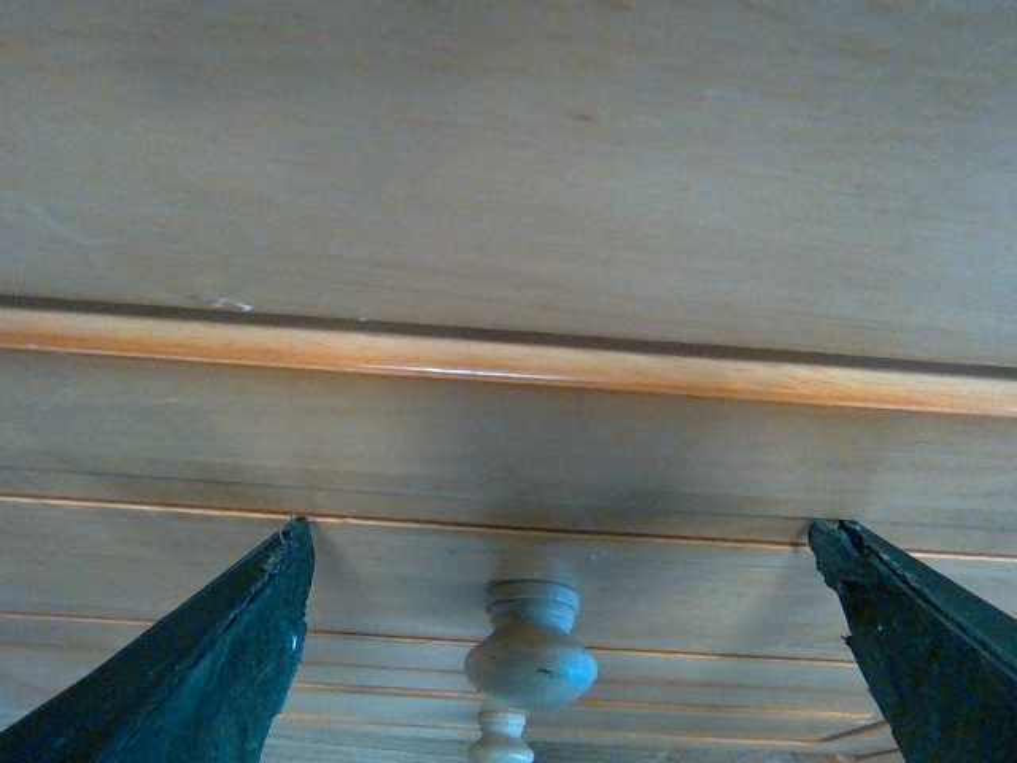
(1) What width must the gripper clear to close on the pale round knob at (533, 660)?
Solution: It measures about 0.8in.
(2) Please report the distance between the lens and the pale round knob at (533, 660).
Solution: Roughly 4.4in.
